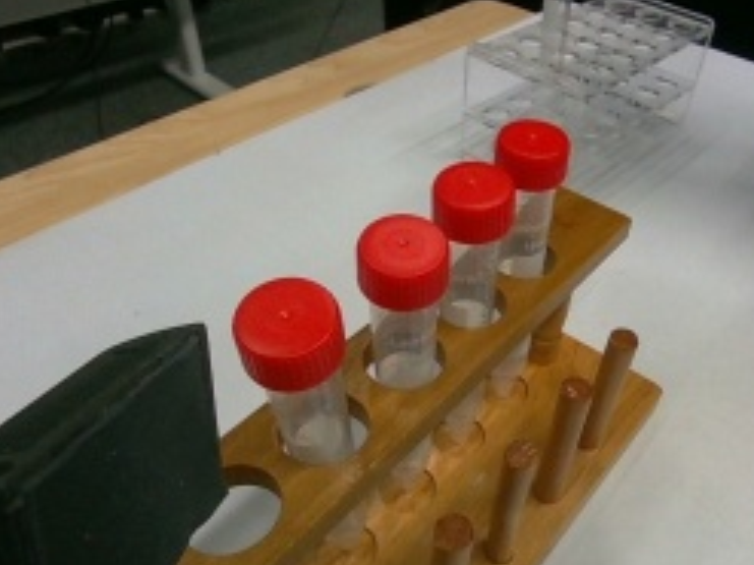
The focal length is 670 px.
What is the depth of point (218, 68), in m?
1.834
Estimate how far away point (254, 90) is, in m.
0.515
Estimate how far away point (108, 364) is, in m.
0.073
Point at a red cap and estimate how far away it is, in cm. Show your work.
Position in the image: (288, 322)
Edges: (288, 279), (288, 389)
Size in pixels = 389 - 279 = 110 px
Real size ≈ 2.2 cm
Distance = focal length * real size / size in pixels = 670 * 2.2 / 110 = 13.4 cm
